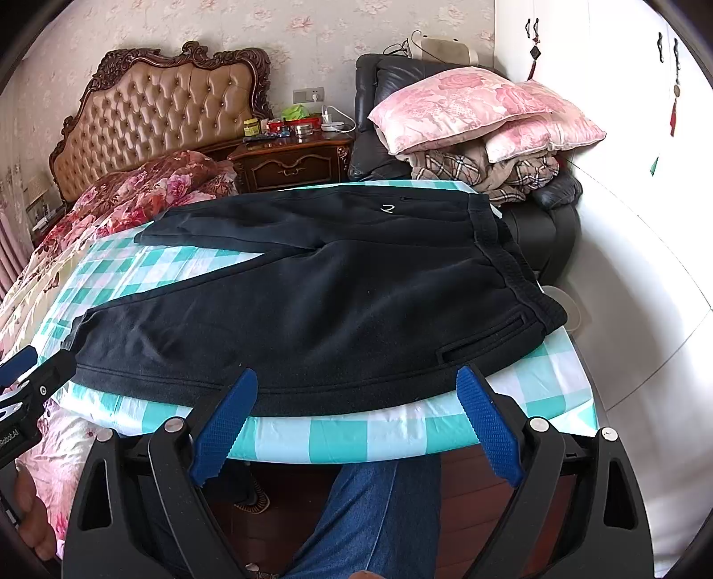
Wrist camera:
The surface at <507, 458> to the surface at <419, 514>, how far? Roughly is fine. 24 centimeters
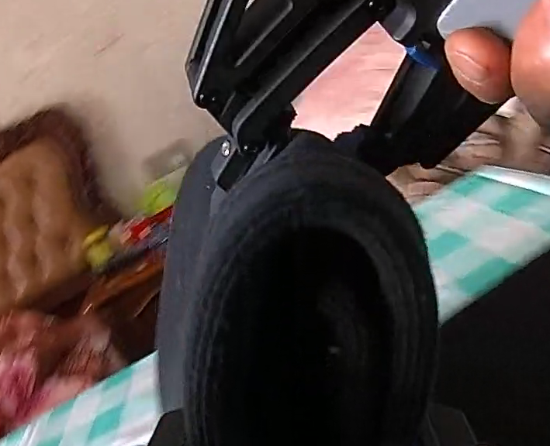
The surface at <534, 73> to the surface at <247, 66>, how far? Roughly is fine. 8 centimeters
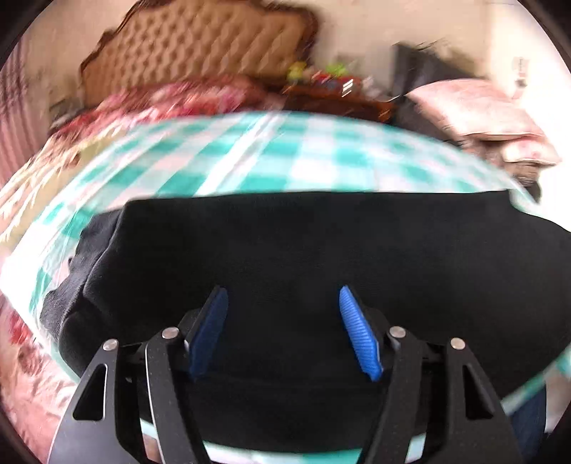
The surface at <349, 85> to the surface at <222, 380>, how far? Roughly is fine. 131 centimeters
